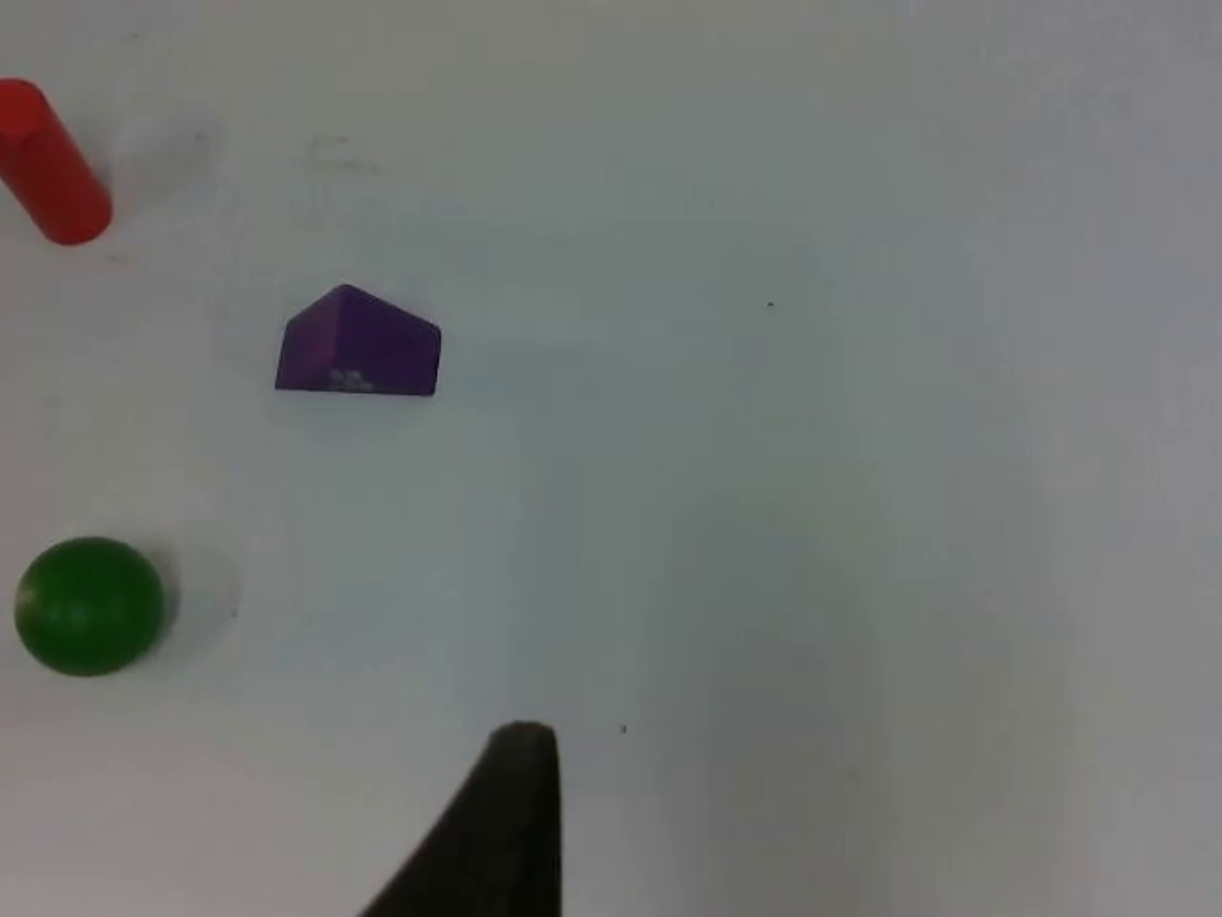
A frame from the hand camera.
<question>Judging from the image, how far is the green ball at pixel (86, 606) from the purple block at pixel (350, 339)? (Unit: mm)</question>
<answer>122</answer>
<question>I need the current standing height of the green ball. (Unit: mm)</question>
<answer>38</answer>
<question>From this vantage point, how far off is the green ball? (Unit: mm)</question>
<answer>363</answer>
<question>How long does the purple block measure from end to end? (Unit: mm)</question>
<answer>57</answer>
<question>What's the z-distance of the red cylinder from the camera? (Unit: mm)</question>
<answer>418</answer>
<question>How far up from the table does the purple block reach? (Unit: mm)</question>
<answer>33</answer>
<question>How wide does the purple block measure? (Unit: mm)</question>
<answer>35</answer>
